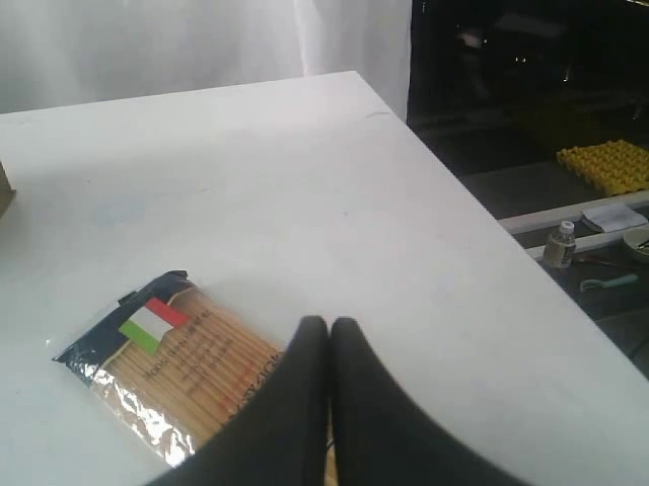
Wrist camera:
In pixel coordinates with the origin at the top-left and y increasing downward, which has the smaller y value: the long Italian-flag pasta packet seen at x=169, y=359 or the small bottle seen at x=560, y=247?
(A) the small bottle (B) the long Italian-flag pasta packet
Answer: A
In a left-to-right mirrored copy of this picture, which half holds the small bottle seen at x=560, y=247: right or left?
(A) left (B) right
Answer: A
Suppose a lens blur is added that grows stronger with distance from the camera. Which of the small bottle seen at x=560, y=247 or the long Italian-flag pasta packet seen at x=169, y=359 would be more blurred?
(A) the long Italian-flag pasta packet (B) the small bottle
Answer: B
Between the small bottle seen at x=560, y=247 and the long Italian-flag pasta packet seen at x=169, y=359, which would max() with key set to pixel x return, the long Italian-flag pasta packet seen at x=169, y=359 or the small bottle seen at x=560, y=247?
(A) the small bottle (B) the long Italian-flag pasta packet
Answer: A
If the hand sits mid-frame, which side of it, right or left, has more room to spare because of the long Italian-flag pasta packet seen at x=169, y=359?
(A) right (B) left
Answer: A
